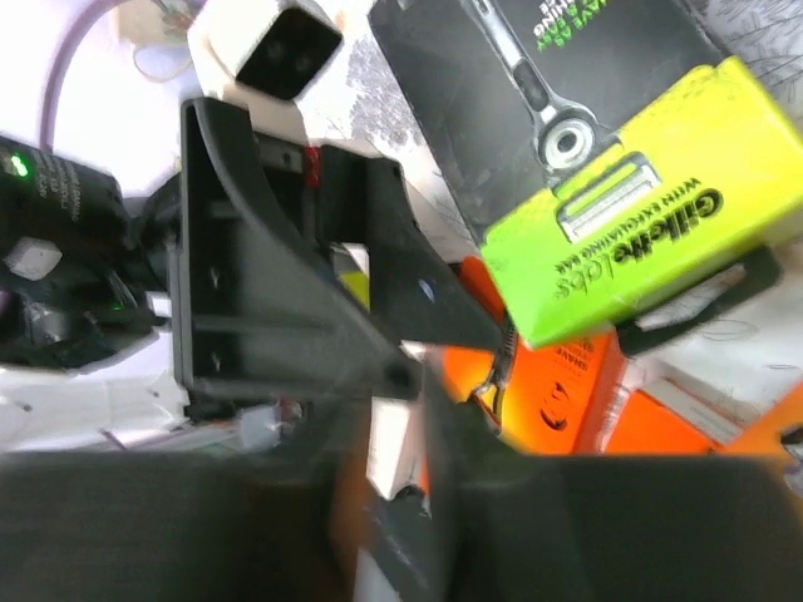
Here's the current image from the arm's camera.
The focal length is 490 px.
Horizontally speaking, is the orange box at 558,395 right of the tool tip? yes
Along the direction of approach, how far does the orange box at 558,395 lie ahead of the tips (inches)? approx. 1.5 in
